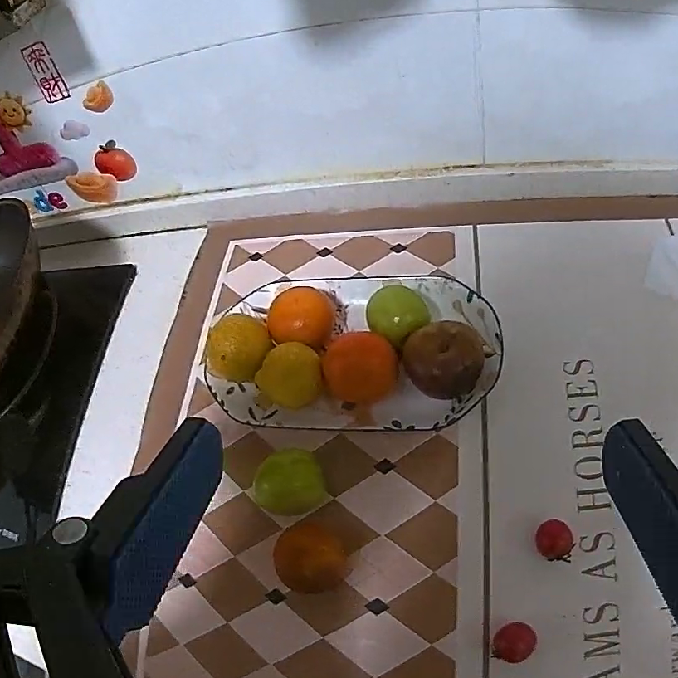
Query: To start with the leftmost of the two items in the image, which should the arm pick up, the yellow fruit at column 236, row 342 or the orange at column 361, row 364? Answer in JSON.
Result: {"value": "the yellow fruit"}
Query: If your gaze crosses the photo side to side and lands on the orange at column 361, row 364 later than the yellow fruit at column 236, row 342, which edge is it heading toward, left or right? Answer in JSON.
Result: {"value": "right"}
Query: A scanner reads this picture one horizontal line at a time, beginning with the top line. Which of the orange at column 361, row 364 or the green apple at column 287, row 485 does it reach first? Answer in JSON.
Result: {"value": "the orange"}
